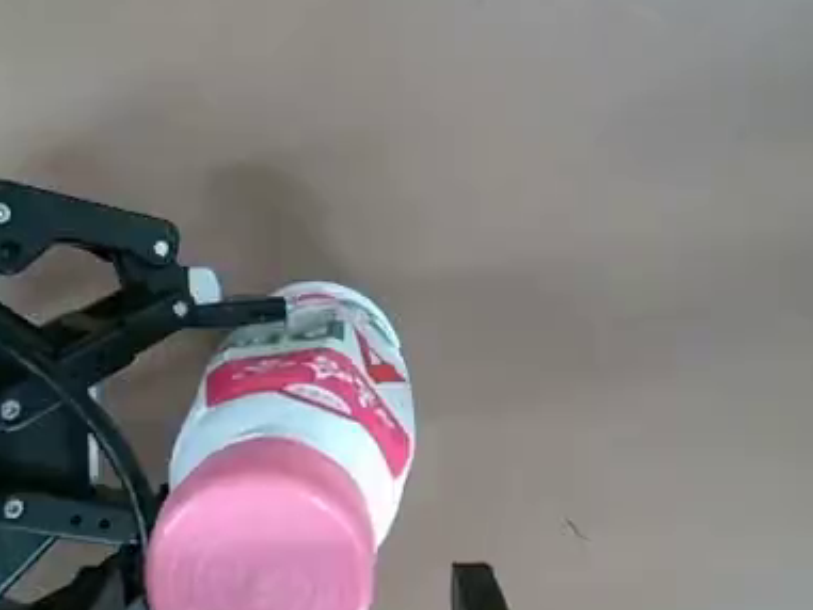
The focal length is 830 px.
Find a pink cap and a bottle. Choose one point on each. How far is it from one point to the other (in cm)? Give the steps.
Pink cap: pixel (261, 557), depth ≈ 14.2 cm
Bottle: pixel (295, 446), depth ≈ 15.7 cm
Offset in the image plane ≈ 1.7 cm
Depth offset = 15.7 - 14.2 = 1.5 cm
Distance = sqrt(offset in the image plane^2 + depth offset^2) = sqrt(1.7^2 + 1.5^2) = 2.3 cm
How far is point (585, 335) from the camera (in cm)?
33.2
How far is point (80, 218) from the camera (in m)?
0.220
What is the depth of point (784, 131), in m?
0.316
